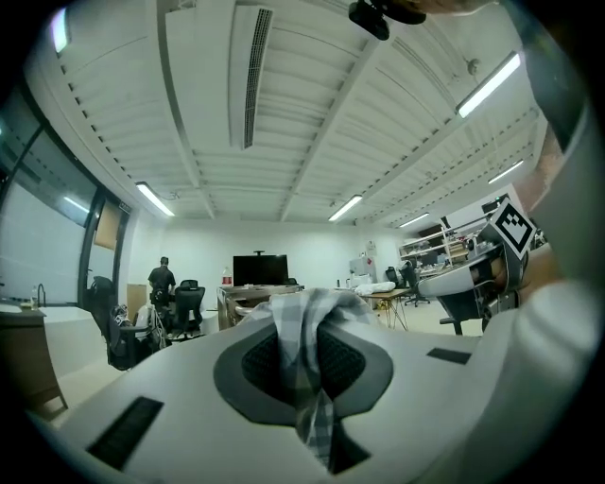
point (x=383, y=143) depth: 72.3 in
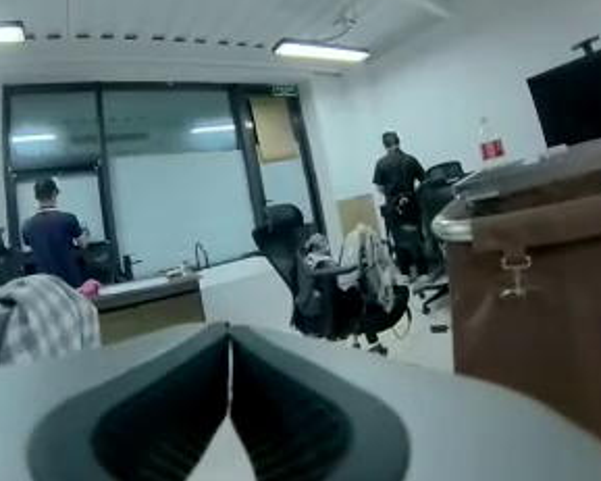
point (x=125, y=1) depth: 67.8 in
